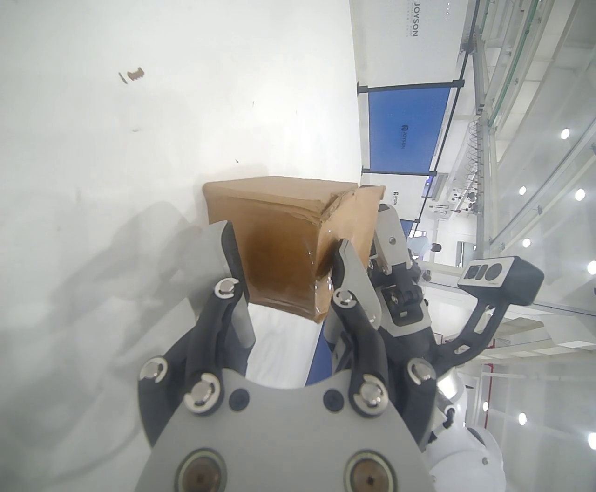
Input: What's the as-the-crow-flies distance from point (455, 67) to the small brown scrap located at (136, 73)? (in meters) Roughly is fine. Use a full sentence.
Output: The 3D distance between point (455, 67) and the small brown scrap located at (136, 73) comes to 3.2 m.
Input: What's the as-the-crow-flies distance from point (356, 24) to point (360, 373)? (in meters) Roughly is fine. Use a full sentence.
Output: The 3D distance between point (356, 24) and point (360, 373) comes to 3.2 m.
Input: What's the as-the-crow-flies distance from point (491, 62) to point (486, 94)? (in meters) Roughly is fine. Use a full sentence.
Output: The 3D distance between point (491, 62) and point (486, 94) comes to 0.6 m.
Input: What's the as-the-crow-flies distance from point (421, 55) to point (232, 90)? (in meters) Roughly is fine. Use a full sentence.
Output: The 3D distance between point (421, 55) and point (232, 90) comes to 3.1 m.
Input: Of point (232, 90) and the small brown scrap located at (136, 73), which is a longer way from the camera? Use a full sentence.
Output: Of point (232, 90) and the small brown scrap located at (136, 73), the one sitting further away is point (232, 90).
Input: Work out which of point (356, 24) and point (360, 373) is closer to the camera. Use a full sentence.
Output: Of point (356, 24) and point (360, 373), the shallower in depth is point (360, 373).
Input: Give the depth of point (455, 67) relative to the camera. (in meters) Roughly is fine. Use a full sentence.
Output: As far as I can tell, point (455, 67) is 2.1 m from the camera.
